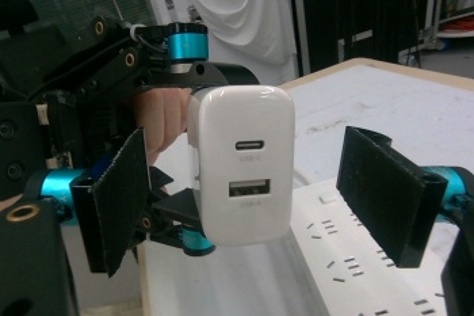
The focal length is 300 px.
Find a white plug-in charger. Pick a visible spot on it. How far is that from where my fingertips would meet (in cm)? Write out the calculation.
Where the fingertips would meet: pixel (244, 184), depth ~ 11.2 cm
White plug-in charger: pixel (241, 115), depth ~ 8.3 cm
Ahead = object depth - fingertip depth = 8.3 - 11.2 = -2.9 cm
Right of the fingertips ~ -0.3 cm
Down from the fingertips ~ -2.1 cm
Total distance = sqrt(ahead**2 + right**2 + down**2) = sqrt((-2.9)**2 + (-0.3)**2 + (-2.1)**2) = 3.6 cm
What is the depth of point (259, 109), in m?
0.08
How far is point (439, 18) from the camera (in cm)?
204.8
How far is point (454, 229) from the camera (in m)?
0.25
